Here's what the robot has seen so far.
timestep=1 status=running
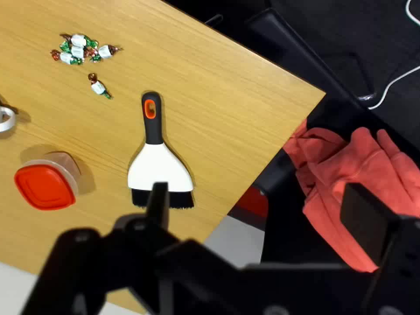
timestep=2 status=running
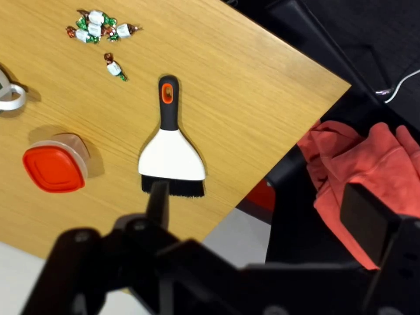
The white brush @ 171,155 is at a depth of 676 mm.
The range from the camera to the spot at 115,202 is 797 mm.
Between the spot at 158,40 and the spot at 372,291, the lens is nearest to the spot at 372,291.
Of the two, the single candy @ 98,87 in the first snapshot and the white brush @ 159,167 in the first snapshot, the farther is the white brush.
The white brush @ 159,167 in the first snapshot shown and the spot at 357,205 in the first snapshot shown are 576 mm apart.
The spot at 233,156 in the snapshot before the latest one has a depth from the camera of 680 mm.
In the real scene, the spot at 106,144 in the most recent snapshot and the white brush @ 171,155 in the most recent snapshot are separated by 147 mm, point to point.
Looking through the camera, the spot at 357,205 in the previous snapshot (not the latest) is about 147 mm away.
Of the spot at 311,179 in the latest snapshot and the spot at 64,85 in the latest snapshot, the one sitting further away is the spot at 311,179 in the latest snapshot.
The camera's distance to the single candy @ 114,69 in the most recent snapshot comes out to 571 mm.
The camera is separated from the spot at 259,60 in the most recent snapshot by 549 mm.
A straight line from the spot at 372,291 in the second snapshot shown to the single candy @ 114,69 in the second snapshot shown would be 570 mm long.
